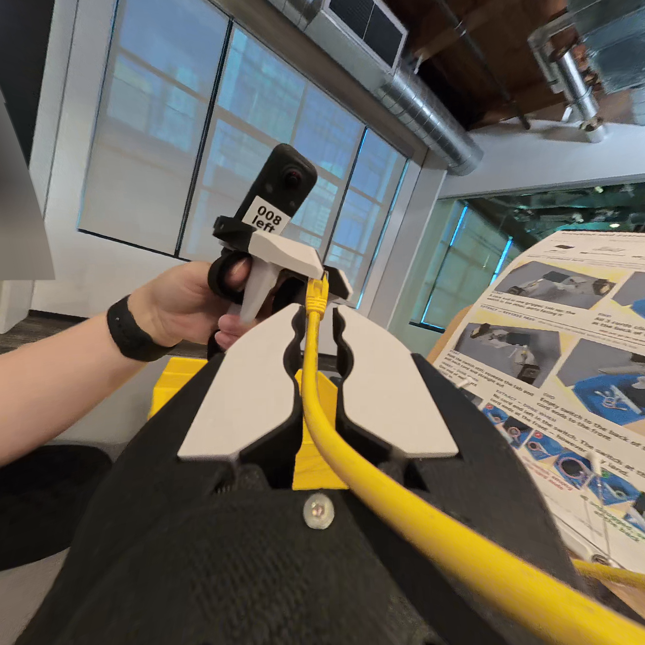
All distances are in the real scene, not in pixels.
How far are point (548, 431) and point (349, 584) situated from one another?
0.376 m

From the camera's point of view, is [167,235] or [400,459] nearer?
[400,459]

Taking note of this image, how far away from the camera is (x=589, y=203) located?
289.9cm

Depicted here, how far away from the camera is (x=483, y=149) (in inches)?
117.67

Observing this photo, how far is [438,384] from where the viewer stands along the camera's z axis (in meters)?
0.082

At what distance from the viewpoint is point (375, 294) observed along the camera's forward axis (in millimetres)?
3772

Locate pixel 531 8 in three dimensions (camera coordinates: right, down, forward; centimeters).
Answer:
(160.9, -241.9, 208.6)

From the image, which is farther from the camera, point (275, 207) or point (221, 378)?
point (275, 207)

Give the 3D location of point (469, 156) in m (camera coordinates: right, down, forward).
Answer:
(1.582, -1.784, 2.912)

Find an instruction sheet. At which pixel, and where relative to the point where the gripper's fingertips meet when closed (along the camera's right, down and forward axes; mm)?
(558, 349), offset (298, 40, 195)

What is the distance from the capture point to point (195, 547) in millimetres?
46

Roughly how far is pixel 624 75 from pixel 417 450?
9.481 feet

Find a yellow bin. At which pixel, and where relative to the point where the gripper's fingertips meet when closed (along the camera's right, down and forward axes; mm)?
[174, 377], offset (-231, 93, 280)

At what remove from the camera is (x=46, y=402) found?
0.231 metres

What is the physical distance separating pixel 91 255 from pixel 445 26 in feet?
11.073

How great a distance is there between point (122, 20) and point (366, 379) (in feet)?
10.707

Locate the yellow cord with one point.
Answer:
[310,366]

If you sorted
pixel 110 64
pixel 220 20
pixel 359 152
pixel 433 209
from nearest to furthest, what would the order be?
pixel 110 64, pixel 220 20, pixel 359 152, pixel 433 209

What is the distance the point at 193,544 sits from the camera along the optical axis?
4.6 centimetres

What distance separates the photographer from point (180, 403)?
77 mm
